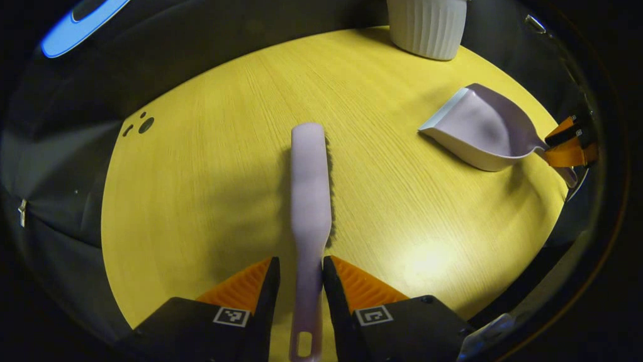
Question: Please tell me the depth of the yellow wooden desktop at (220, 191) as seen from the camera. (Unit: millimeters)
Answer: approx. 225 millimeters

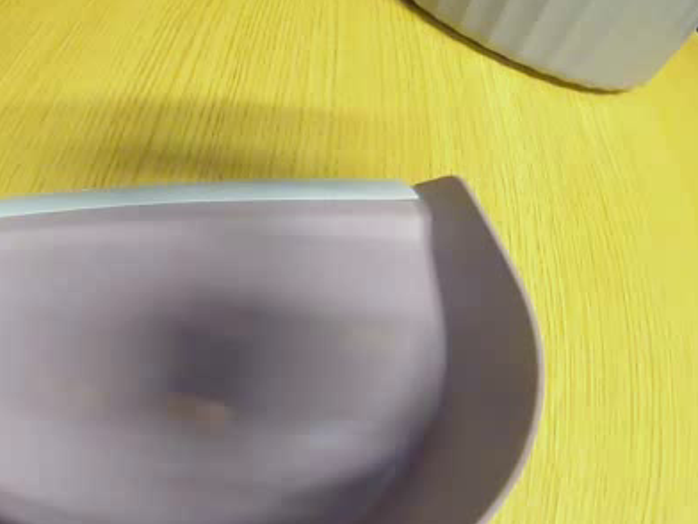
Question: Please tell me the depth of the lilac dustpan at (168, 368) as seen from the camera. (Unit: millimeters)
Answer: approx. 159 millimeters

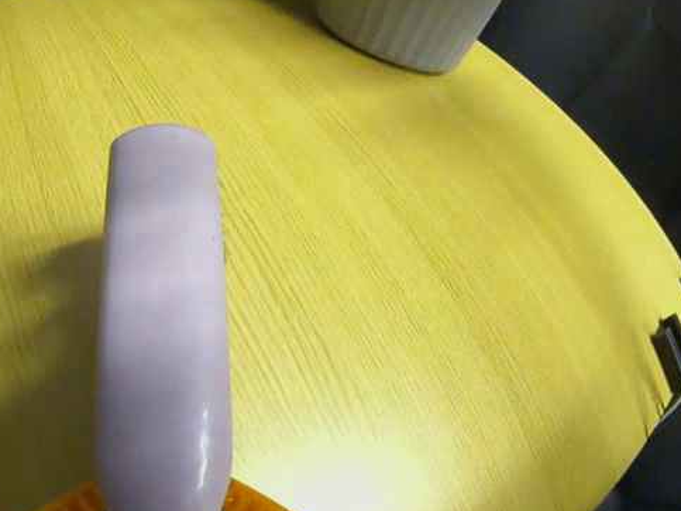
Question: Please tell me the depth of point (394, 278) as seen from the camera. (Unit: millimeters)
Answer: approx. 274 millimeters

